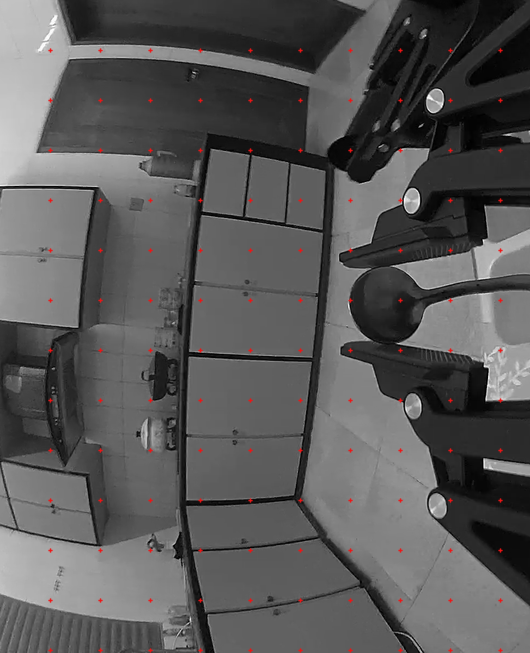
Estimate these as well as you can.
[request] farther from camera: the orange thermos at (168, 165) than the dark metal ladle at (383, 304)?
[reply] Yes.
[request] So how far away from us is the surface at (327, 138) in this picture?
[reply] 1.93 m.
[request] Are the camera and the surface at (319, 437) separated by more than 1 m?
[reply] Yes.
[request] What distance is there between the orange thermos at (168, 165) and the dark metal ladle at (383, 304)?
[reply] 1.91 m.
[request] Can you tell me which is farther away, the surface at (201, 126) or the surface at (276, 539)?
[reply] The surface at (201, 126).
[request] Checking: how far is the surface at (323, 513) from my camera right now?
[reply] 1.70 m.
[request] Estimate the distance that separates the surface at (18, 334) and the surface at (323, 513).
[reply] 2.31 m.
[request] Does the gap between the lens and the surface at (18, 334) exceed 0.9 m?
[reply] Yes.
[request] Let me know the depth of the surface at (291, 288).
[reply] 1.83 m.
